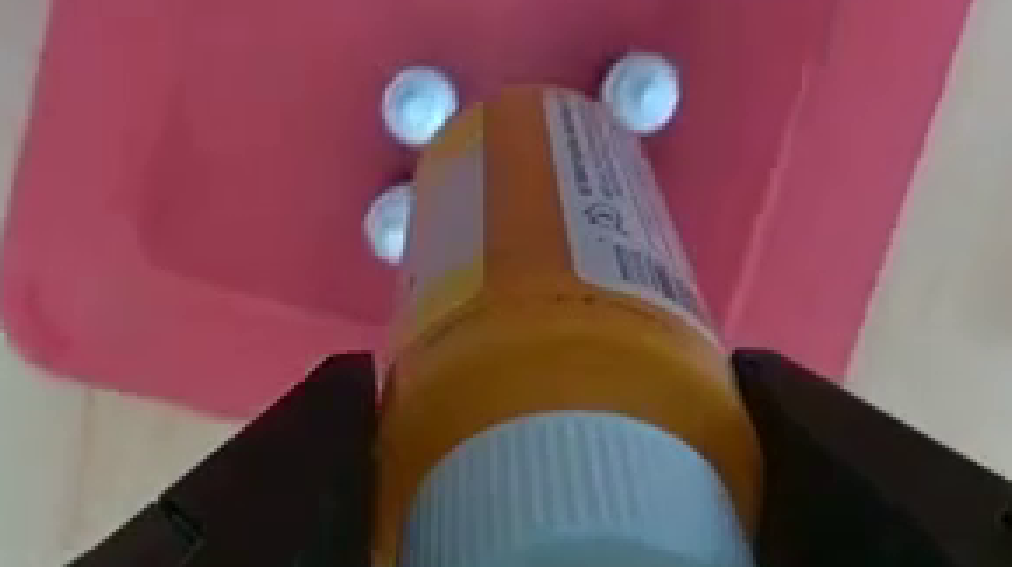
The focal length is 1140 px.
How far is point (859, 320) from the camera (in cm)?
31.8
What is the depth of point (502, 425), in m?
0.086
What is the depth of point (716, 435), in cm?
8.9
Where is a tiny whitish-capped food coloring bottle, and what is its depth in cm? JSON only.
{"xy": [569, 453], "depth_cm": 8.1}
